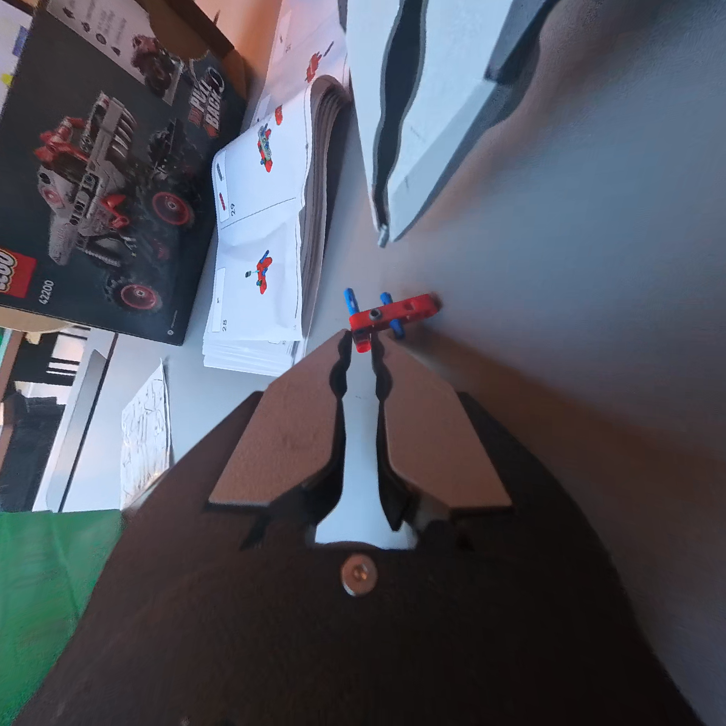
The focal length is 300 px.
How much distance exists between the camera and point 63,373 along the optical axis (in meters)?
1.56

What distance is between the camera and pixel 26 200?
20.9 cm

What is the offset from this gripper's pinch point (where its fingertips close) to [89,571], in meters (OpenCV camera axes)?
(-0.199, 0.167, 0.069)

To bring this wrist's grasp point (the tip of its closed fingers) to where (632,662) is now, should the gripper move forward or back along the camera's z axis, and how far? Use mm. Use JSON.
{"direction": "back", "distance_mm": 108}

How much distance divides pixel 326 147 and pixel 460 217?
11.0cm

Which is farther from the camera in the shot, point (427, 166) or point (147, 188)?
point (147, 188)

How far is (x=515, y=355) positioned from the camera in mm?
116

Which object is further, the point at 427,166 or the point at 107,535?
the point at 107,535

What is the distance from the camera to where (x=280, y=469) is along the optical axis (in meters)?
0.07

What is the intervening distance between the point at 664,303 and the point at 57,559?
1.237 ft

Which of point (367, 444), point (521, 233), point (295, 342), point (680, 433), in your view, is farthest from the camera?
point (295, 342)

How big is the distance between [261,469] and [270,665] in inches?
1.42

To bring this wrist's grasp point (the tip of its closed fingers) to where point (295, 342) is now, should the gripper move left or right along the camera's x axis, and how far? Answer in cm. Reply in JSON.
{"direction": "left", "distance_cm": 4.3}

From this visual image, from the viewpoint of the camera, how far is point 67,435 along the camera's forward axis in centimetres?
49.4

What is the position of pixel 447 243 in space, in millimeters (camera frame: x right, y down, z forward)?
(40, -56, 143)

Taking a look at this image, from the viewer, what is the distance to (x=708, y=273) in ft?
0.29

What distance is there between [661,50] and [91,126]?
338 mm

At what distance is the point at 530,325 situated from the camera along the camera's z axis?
115 millimetres

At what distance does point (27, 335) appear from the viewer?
1.34m

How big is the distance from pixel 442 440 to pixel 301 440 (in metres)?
0.04

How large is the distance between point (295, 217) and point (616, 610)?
222 mm

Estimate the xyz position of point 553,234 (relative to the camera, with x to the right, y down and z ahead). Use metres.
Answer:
(0.072, -0.049, 0.116)

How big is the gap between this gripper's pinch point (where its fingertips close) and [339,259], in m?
0.06

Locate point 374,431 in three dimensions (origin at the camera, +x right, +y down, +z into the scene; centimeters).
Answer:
(0.6, 3.3, 14.8)

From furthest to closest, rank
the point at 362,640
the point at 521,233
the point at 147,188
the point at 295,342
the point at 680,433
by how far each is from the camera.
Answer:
the point at 147,188 > the point at 295,342 > the point at 521,233 > the point at 680,433 > the point at 362,640

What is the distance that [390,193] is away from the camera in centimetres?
11.6
